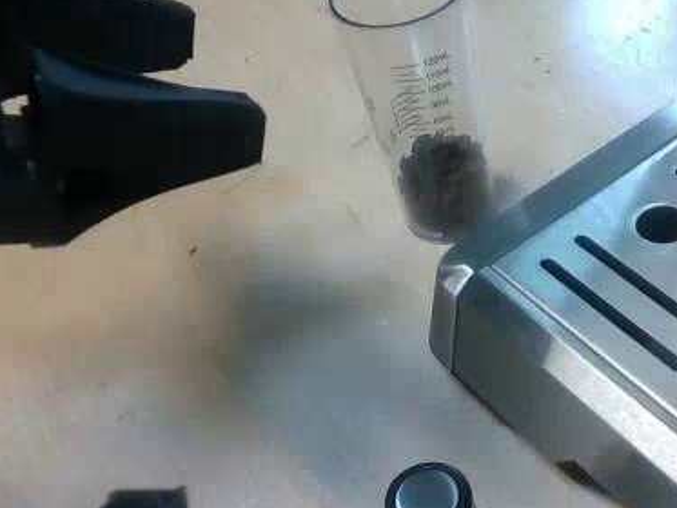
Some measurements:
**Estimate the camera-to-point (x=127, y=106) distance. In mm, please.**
324

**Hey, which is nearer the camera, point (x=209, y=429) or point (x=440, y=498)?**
point (x=440, y=498)

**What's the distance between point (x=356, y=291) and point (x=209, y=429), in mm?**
84

